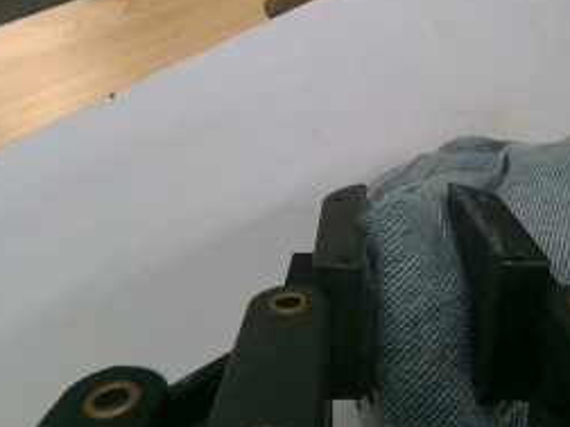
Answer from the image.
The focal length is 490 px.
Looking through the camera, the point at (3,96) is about 0.279 meters away.
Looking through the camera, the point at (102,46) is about 0.306 meters away.
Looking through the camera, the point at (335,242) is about 0.085 meters away.
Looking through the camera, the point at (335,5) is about 0.314 meters away.
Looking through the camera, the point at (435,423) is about 0.076 meters away.
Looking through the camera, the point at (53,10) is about 0.320 meters away.
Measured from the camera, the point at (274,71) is 0.276 meters away.
